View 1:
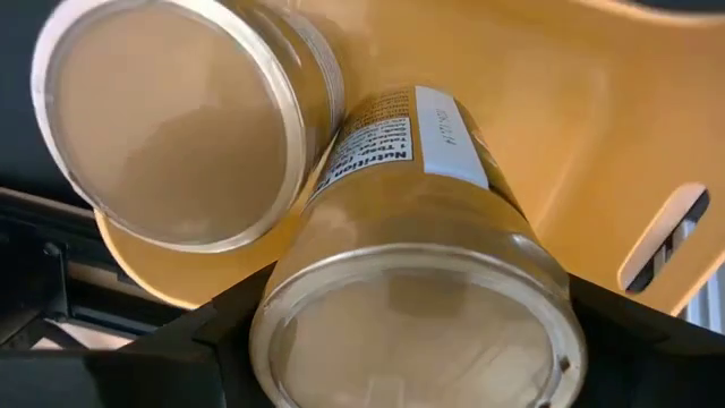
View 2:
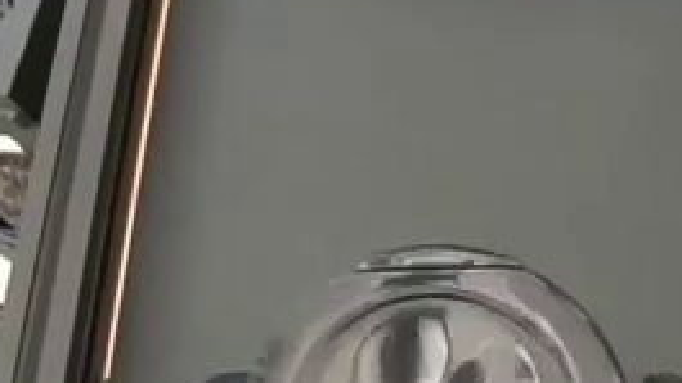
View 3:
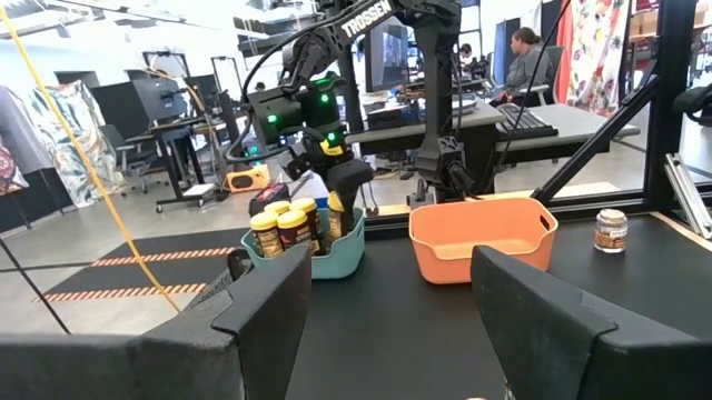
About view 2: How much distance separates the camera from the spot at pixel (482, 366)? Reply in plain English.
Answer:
Somewhere near 3.7 inches.
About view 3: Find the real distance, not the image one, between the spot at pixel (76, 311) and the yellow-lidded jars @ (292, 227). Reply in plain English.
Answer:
101.1 inches
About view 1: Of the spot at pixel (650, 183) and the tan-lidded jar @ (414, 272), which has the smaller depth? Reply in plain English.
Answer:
Should be the tan-lidded jar @ (414, 272).
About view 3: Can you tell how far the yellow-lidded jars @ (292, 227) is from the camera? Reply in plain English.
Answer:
Maybe 23.6 inches.
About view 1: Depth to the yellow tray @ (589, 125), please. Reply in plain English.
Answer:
Roughly 7.0 inches.
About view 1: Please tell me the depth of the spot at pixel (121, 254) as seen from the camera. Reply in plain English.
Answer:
That's 5.6 inches.
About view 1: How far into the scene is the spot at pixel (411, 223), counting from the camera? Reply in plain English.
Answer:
2.6 inches or so.
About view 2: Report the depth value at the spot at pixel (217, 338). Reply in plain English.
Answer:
Roughly 8.1 inches.
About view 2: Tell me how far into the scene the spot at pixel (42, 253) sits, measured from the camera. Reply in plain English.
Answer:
It's 8.1 inches away.
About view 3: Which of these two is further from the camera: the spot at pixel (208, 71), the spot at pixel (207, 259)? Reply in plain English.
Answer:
The spot at pixel (208, 71), it's more distant.
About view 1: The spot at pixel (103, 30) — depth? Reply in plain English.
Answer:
The spot at pixel (103, 30) sits about 3.1 inches away.
